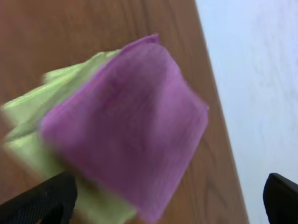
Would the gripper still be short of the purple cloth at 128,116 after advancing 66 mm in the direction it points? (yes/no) Yes
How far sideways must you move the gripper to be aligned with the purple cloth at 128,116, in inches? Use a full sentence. The left-right offset of the purple cloth at 128,116 with respect to the end effector is 1.5 in left.
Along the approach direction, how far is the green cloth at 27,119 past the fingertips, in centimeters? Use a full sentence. The remaining forward travel before the fingers are even with the green cloth at 27,119 is 8.8 cm.
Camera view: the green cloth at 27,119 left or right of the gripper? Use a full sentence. Measured against the claw, the green cloth at 27,119 lies left.
